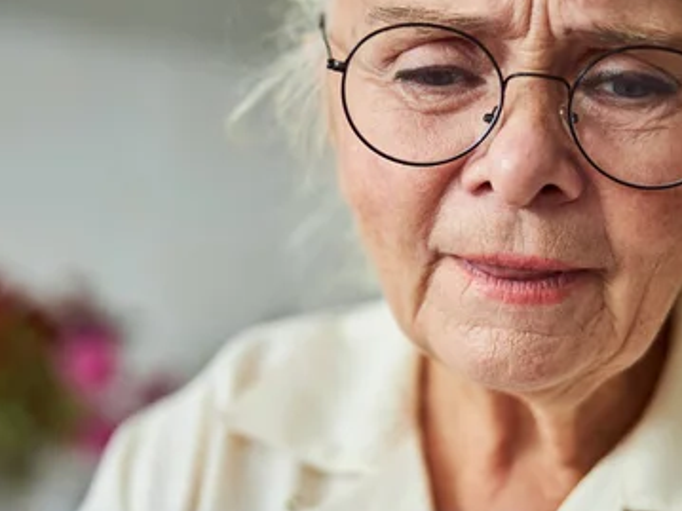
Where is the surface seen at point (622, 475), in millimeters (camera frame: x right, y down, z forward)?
(147, 115, 638)

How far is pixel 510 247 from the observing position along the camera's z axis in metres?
0.57

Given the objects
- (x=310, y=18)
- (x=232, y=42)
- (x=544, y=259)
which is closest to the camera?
(x=544, y=259)

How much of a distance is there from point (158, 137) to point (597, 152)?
703 millimetres

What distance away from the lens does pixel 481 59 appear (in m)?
0.57

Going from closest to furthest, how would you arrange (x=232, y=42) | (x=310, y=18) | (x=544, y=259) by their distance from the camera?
(x=544, y=259) < (x=310, y=18) < (x=232, y=42)

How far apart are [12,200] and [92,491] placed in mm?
546

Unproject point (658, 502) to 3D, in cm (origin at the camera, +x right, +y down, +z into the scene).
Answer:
(16, 13, 63)

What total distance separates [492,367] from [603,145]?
115 millimetres

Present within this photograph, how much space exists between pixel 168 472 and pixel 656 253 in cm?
33

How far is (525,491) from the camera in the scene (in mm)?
664

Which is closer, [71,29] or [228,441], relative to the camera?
[228,441]

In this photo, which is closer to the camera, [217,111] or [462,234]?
[462,234]

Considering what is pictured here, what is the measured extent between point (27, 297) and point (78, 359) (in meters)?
0.09

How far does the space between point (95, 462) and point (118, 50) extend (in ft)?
1.30

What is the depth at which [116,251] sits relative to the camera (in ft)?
4.13

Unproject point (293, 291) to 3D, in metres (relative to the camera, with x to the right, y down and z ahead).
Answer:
(-0.04, 0.03, 1.11)

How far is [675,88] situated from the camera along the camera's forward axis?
0.57 metres

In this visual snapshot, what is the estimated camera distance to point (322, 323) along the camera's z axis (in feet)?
2.64

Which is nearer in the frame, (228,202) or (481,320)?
(481,320)

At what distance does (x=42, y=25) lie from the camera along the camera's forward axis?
1201 millimetres

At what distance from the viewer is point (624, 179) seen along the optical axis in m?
0.56

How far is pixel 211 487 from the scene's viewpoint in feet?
2.39
